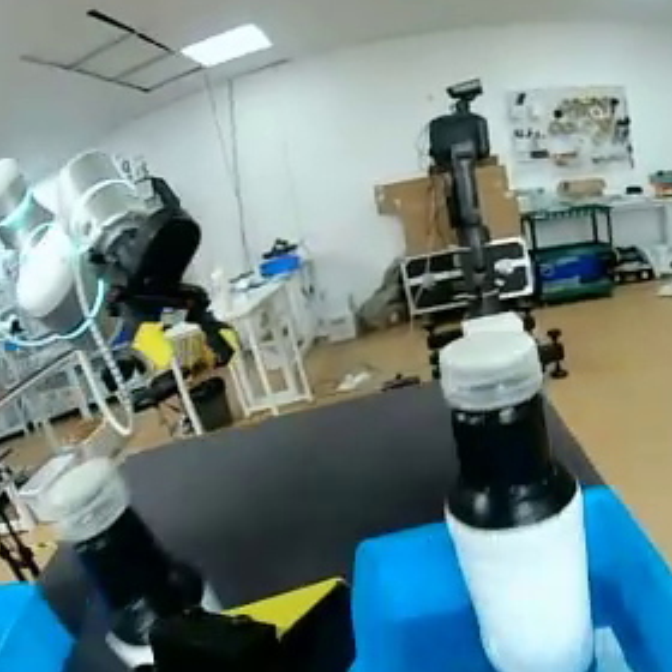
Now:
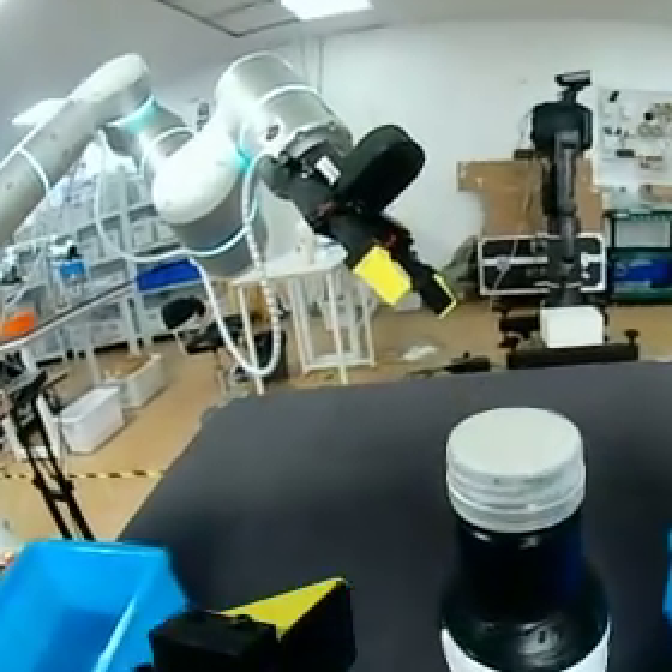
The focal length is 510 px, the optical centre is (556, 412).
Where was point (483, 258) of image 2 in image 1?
[408, 277]
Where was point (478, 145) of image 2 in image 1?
[393, 167]
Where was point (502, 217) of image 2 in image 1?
[419, 235]
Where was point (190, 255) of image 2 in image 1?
[60, 339]
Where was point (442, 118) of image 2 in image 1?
[352, 146]
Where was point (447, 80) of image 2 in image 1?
[355, 106]
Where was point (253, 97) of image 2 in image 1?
[78, 194]
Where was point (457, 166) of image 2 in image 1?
[374, 191]
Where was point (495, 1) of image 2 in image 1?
[392, 21]
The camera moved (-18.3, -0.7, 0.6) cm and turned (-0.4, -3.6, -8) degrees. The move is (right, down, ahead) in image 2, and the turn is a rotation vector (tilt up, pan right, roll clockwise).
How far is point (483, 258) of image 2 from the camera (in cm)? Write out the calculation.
In image 1: (408, 277)
Lens distortion: too large to triangulate
Depth by eye: about 353.4 cm
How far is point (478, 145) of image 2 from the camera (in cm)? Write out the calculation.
In image 1: (393, 167)
Lens distortion: too large to triangulate
Depth by eye: about 379.5 cm
